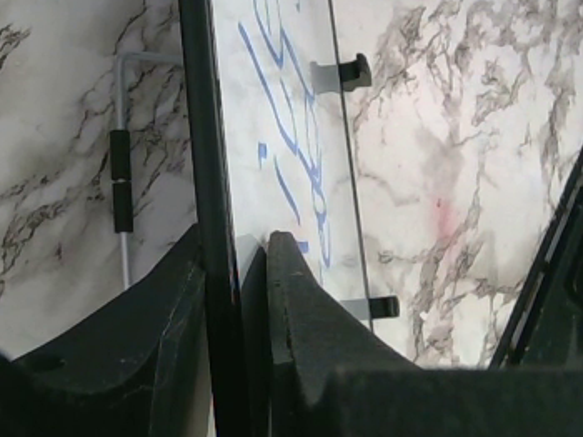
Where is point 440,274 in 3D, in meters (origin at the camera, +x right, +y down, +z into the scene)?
(0.106, 0.039, 0.475)

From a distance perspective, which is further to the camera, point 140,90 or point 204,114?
point 140,90

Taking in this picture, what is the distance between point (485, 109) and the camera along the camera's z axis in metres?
0.53

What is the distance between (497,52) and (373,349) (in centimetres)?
51.9

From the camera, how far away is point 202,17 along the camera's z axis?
0.12 meters

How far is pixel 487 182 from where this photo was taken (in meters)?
0.52

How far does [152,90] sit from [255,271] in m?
0.25

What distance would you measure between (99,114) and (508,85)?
36.3cm

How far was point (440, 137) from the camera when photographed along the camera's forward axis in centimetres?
49.3

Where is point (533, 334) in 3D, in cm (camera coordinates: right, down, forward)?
(18.8, 8.9, 52.2)

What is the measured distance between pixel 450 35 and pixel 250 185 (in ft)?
1.40

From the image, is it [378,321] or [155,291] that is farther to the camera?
[378,321]

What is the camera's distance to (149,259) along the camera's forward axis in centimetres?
34.6

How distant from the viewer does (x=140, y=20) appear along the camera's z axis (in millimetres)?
358

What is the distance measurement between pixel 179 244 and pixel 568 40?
23.27 inches

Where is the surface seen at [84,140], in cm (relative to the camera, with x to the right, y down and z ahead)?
(-10.8, -4.0, 33.2)

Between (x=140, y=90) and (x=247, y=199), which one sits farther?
(x=140, y=90)

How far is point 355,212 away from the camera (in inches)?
17.12

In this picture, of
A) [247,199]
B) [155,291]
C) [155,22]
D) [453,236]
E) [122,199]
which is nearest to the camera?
[155,291]

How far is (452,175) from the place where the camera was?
19.50 inches

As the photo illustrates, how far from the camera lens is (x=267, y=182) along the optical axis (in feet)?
0.51

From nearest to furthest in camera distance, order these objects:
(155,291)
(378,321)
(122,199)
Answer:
(155,291), (122,199), (378,321)

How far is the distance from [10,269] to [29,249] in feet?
0.04
